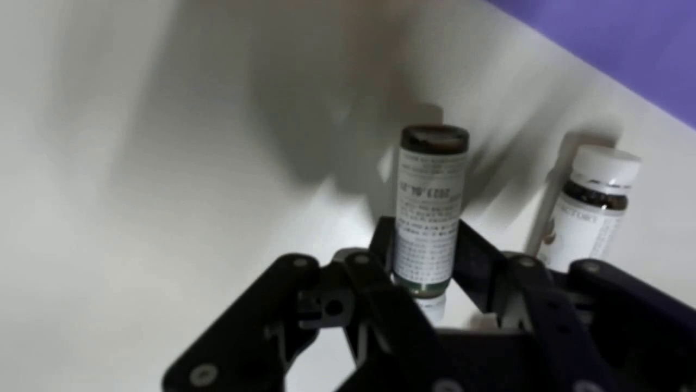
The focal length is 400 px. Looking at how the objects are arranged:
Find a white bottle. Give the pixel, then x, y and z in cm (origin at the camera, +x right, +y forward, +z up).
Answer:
[430,201], at (2.8, 13.9, -0.1)

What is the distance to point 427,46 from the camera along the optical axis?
0.497 ft

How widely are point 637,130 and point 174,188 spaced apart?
0.197m

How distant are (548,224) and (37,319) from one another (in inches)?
9.89

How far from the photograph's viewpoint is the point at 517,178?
0.565 ft

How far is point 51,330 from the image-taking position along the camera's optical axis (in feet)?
0.674

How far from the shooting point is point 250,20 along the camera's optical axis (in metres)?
0.148

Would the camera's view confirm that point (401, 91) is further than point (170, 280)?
No

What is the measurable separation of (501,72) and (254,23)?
0.096 meters

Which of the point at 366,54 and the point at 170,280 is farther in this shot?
the point at 170,280

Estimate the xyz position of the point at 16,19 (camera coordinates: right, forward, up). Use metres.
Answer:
(-0.124, 0.149, 0.066)

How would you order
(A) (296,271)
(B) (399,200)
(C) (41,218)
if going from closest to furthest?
(A) (296,271), (B) (399,200), (C) (41,218)

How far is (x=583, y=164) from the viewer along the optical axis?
155mm

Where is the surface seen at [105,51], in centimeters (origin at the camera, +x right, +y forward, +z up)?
(-9.4, 15.3, 5.6)

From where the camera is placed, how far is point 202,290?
0.195 meters

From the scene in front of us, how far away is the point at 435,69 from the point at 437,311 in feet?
0.310

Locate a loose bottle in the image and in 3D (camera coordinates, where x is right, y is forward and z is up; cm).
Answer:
[581,231], at (9.1, 15.8, -1.3)

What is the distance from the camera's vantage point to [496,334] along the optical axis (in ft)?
0.313

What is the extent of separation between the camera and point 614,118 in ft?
0.532
